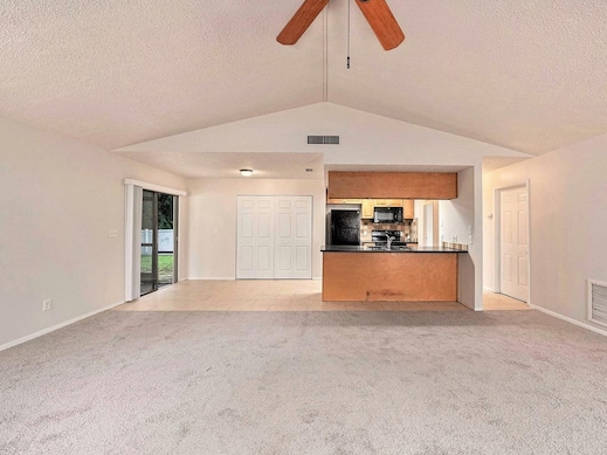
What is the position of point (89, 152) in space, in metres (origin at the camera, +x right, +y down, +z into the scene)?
(-2.81, -1.00, 4.38)

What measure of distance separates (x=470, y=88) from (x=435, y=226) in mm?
3760

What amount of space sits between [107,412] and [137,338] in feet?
4.90

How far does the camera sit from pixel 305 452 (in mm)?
1648

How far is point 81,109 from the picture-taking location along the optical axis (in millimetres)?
3397

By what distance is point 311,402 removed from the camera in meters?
2.09

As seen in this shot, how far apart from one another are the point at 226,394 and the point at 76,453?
817 mm

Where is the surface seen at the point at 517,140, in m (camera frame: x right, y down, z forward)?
(2.87, -1.15, 3.88)

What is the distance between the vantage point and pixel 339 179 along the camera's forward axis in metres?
5.20

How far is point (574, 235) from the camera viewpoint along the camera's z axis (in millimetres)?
3542

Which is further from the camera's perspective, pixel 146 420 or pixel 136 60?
pixel 136 60

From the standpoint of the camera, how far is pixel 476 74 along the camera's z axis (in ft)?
8.97

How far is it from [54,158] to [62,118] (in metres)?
0.57

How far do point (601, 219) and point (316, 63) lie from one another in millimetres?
3569

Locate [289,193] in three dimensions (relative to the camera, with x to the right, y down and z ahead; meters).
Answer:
(-0.28, -0.78, 7.13)

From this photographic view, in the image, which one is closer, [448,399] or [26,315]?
[448,399]

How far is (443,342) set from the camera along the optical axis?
311 cm

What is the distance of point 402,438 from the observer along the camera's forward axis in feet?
5.61

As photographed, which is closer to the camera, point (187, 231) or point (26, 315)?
point (26, 315)

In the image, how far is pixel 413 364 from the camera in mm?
2621

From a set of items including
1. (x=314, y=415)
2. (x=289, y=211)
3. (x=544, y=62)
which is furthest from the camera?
(x=289, y=211)

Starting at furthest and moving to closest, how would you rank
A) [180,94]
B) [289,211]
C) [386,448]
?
1. [289,211]
2. [180,94]
3. [386,448]

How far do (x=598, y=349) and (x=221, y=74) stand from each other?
181 inches
